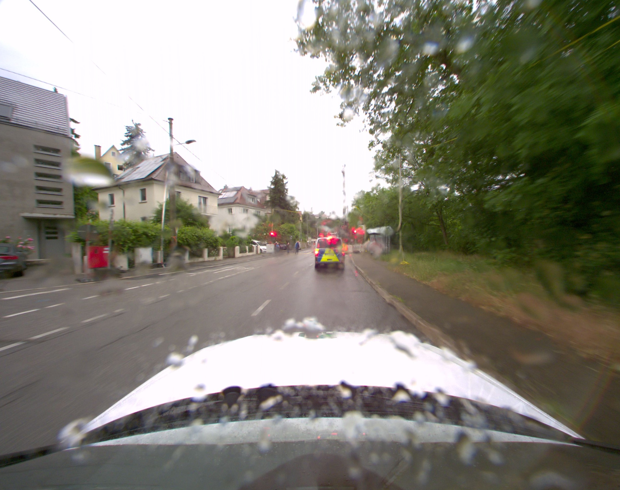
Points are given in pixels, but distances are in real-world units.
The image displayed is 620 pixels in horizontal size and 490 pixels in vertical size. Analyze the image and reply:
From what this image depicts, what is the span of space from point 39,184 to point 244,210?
106 feet

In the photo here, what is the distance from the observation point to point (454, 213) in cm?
843

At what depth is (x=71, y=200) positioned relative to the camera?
1526 cm

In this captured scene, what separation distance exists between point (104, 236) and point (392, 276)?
13.6 m

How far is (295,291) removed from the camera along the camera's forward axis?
7.38 metres

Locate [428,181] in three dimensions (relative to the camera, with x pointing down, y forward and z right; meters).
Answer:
(-1.79, 6.78, 3.33)

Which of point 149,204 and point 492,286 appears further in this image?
point 149,204

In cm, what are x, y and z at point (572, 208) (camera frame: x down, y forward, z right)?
(-64, 422, 469)

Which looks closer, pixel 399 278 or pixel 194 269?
pixel 399 278

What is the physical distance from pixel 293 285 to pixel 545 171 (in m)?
7.11

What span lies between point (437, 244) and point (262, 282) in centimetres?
1713

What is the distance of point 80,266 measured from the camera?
414 inches

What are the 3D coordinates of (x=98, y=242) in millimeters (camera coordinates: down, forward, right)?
(-32, 11086, -10291)

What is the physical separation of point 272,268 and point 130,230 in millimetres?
7620

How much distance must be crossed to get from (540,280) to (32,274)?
17567 mm

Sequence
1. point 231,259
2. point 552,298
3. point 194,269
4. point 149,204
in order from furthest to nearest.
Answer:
point 149,204 → point 231,259 → point 194,269 → point 552,298

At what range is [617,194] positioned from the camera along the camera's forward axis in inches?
134

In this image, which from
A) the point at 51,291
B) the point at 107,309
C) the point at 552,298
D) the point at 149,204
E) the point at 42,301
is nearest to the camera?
the point at 552,298

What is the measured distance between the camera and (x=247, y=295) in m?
6.69

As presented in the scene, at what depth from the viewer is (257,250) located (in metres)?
34.2

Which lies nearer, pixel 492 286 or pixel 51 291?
pixel 492 286

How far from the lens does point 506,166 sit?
5.15 m

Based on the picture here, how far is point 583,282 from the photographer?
14.4 ft
